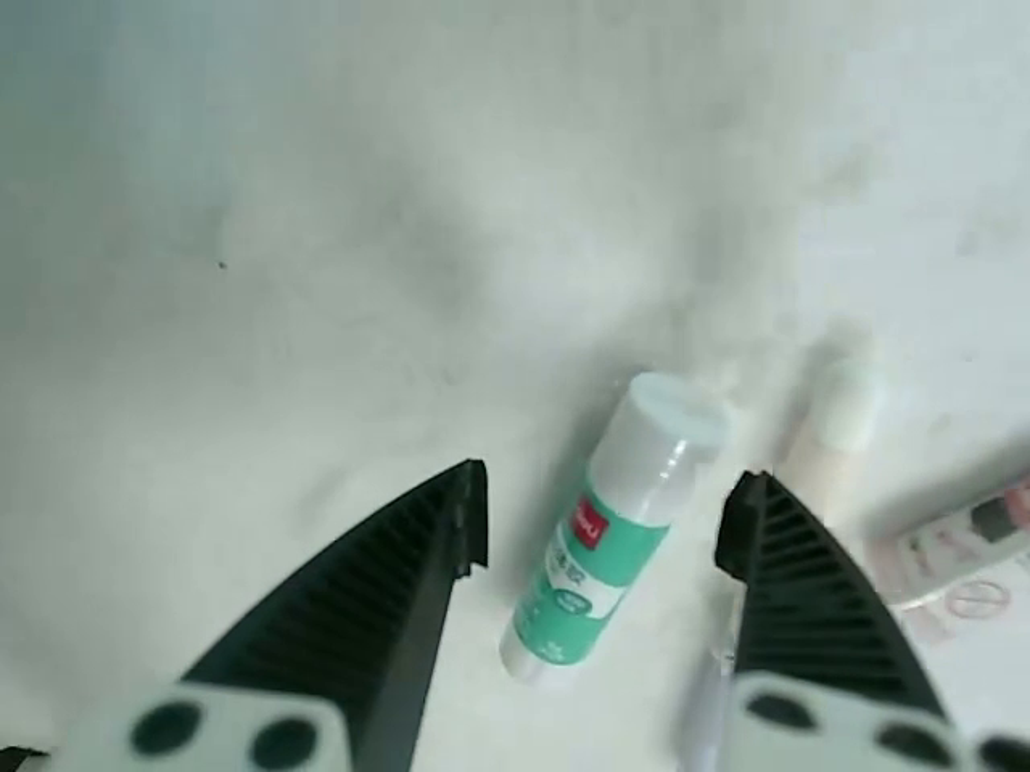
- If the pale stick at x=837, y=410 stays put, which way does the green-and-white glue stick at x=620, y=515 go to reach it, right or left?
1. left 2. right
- 2
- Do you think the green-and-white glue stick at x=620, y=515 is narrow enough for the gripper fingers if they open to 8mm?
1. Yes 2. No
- 2
